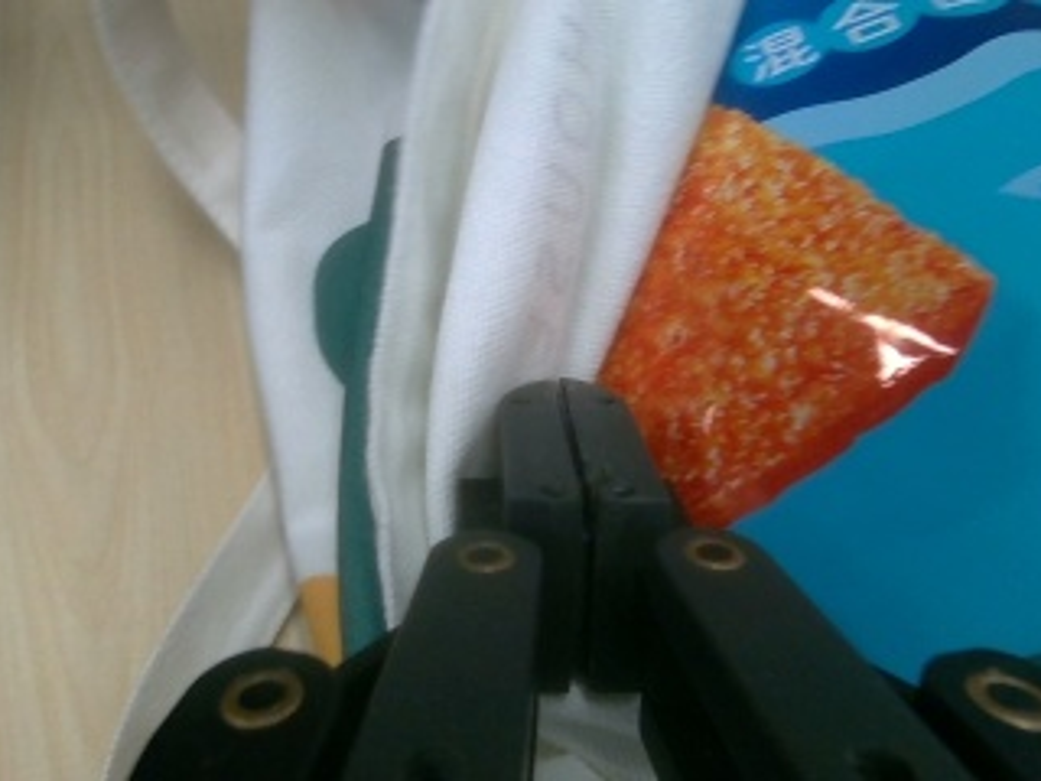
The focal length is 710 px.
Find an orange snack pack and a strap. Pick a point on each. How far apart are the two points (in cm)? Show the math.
Orange snack pack: pixel (805, 314), depth ≈ 10.2 cm
Strap: pixel (187, 122), depth ≈ 23.7 cm
Gap in the image plane ≈ 16.7 cm
Depth gap = 23.7 - 10.2 = 13.5 cm
Total distance = sqrt(gap in the image plane^2 + depth gap^2) = sqrt(16.7^2 + 13.5^2) = 21.5 cm
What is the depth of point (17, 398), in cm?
20.4
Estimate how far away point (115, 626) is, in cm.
17.8
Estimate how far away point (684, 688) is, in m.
0.064
